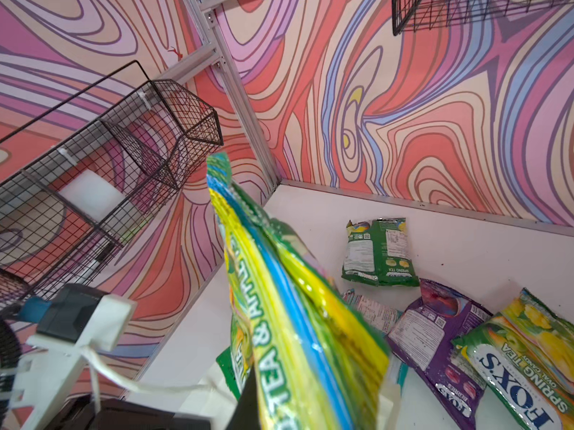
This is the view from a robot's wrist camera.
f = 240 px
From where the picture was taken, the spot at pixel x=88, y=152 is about 16 inches away.
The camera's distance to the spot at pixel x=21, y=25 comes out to 13 inches.
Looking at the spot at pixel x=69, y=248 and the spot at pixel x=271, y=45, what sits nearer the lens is the spot at pixel x=69, y=248.
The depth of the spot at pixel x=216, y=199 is 4 inches.
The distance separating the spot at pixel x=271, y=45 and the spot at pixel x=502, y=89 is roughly 17 inches.
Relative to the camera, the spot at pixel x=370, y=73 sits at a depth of 18 inches.
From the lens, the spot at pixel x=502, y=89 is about 14 inches away.
